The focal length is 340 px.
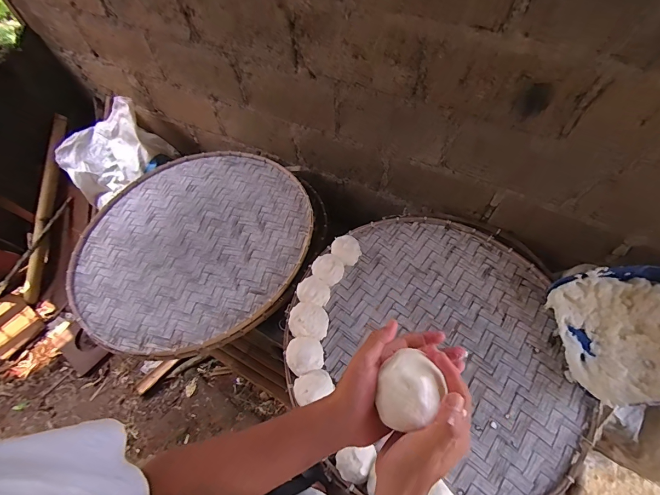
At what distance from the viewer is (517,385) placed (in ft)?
2.52

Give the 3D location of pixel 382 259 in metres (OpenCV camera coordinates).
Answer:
(0.144, 0.033, 0.954)

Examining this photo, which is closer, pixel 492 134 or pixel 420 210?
pixel 492 134

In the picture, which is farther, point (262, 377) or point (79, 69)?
point (79, 69)

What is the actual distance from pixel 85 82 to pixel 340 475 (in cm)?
164.0

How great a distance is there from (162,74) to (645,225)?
4.641 feet

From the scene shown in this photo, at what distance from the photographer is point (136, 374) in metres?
1.36

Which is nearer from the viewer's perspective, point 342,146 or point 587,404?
point 587,404

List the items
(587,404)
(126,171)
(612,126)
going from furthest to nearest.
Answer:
1. (126,171)
2. (587,404)
3. (612,126)

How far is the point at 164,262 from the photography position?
0.95 meters

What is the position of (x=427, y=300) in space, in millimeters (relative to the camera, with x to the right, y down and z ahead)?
(251, 137, 885)

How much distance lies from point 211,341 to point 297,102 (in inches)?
26.92

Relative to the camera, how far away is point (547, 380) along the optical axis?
2.528 feet

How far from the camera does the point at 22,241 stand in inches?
56.96

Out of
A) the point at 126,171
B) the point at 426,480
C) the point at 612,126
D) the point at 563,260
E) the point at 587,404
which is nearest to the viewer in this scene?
the point at 426,480

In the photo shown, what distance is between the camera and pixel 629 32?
533 millimetres

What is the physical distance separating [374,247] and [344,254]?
0.332ft

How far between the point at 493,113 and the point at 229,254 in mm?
735

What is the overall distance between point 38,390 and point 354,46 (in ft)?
5.31

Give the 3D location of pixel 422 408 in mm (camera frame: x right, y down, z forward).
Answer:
(94, 164, 350)

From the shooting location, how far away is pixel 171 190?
44.43 inches

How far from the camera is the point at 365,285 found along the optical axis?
0.91 metres

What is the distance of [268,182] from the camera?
1.11 m
